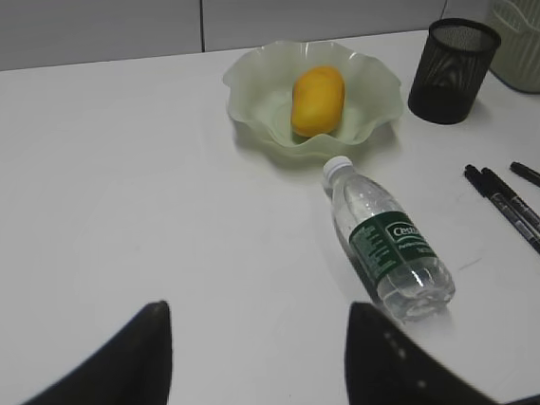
The bottle at pixel (412, 280), compared to the mango at pixel (319, 89), appears on the right side in the image.
toward the mango at pixel (319, 89), the camera-relative depth direction for the bottle at pixel (412, 280): farther
In the image, the pen at pixel (479, 180) is, relative to the mango at pixel (319, 89), on the right.
Sliding the mango at pixel (319, 89) over to the pen at pixel (479, 180) would move it in the image in this vertical direction: down.
